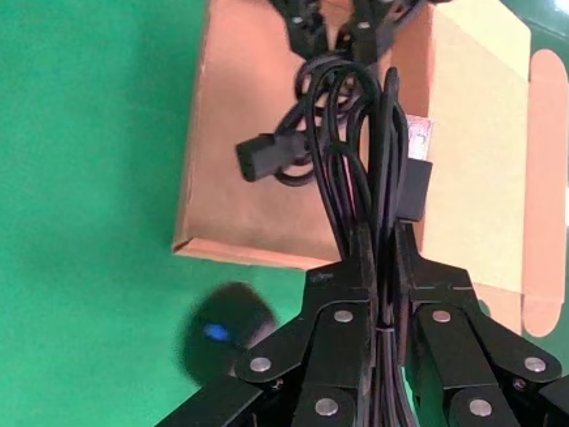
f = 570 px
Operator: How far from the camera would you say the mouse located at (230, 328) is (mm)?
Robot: The camera is 409 millimetres from the mouse located at (230, 328).
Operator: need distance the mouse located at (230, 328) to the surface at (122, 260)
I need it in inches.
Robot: ~3.4 inches
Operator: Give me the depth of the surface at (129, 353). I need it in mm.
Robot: About 385 millimetres.
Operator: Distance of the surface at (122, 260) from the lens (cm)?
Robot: Approximately 39.2 centimetres.
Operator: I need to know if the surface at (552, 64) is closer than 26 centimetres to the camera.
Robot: no
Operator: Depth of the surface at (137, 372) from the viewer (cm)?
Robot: 38.5 centimetres from the camera.
